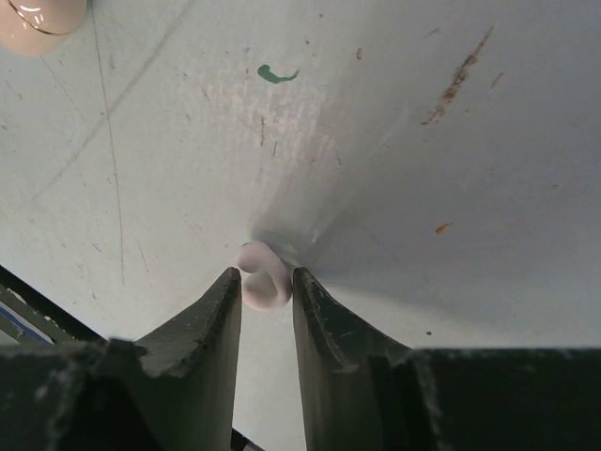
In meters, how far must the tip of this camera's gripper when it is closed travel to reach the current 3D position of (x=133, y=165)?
0.07

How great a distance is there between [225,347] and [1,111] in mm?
173

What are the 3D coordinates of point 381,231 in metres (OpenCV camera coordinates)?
(0.025, 0.002, 0.127)

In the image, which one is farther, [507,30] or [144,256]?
[144,256]

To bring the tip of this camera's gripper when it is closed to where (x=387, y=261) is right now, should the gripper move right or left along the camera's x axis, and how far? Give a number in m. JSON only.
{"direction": "right", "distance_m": 0.041}

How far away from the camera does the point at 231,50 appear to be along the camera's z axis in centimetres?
11.3

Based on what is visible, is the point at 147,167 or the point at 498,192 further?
the point at 147,167

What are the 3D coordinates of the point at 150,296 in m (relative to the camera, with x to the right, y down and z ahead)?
(-0.085, 0.040, 0.222)

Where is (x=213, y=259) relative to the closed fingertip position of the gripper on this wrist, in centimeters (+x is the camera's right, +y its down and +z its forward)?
(-2.5, -0.3, 2.6)

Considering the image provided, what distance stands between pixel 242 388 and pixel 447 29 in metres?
0.21

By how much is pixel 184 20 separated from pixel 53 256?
208 mm

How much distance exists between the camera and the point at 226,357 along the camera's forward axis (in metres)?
0.10

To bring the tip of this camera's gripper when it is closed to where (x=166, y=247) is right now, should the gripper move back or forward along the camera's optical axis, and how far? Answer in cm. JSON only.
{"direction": "forward", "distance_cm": 3.7}

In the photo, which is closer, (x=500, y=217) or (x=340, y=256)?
(x=500, y=217)

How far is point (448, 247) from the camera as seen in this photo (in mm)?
119

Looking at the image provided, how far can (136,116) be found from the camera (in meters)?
0.14

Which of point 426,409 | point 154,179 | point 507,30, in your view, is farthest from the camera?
point 154,179

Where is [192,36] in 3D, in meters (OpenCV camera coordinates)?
(-0.032, -0.055, 0.116)

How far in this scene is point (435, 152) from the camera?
4.14 inches

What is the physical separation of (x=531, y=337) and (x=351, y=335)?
0.233 ft

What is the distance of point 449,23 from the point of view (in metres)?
0.09

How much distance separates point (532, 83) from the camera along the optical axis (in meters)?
0.09

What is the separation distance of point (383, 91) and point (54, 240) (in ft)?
0.74

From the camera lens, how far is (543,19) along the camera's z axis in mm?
81

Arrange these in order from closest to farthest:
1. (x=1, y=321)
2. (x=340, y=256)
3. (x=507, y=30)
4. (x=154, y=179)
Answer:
(x=507, y=30), (x=340, y=256), (x=154, y=179), (x=1, y=321)

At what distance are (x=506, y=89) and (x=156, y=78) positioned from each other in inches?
4.03

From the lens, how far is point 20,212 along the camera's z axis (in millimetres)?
239
